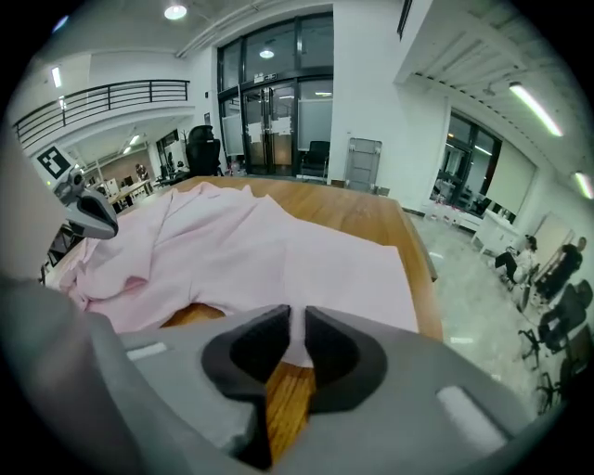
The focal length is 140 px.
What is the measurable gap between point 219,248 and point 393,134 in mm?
3392

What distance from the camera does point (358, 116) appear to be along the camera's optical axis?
2.127 metres

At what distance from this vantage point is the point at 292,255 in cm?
16.8

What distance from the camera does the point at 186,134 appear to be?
125.98 inches

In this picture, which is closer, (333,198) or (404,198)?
(333,198)

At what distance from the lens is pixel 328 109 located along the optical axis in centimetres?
244.1

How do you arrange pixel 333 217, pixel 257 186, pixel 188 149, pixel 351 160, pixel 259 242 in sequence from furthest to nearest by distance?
pixel 351 160
pixel 188 149
pixel 257 186
pixel 333 217
pixel 259 242

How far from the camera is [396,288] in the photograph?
0.135m

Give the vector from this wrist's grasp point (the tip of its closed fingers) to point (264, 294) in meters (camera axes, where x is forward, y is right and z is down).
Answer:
(0.019, -0.025, 0.001)

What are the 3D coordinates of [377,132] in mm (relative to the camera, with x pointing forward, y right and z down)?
(2155, 1556, -2083)

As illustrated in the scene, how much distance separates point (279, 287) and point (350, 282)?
0.073 meters

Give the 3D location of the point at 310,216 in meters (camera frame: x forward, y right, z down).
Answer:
(0.271, 0.024, -0.041)

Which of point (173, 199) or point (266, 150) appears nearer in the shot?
point (173, 199)

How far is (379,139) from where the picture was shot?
2220mm

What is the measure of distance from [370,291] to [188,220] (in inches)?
13.40

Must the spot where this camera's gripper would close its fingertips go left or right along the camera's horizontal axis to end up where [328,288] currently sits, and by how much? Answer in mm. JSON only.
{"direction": "right", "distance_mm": 36}

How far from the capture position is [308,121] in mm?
2779

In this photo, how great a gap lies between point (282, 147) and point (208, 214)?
389.4 centimetres

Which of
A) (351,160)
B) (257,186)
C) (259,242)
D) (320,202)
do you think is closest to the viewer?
(259,242)

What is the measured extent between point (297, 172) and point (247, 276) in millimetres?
3881

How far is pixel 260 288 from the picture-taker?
0.132m

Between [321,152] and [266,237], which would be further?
[321,152]

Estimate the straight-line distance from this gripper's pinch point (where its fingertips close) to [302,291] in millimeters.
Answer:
23

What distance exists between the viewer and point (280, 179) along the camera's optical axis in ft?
11.593

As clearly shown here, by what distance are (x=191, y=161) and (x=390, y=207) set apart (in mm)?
1548

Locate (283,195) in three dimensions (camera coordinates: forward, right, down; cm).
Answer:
(36.8, -4.0, -11.4)
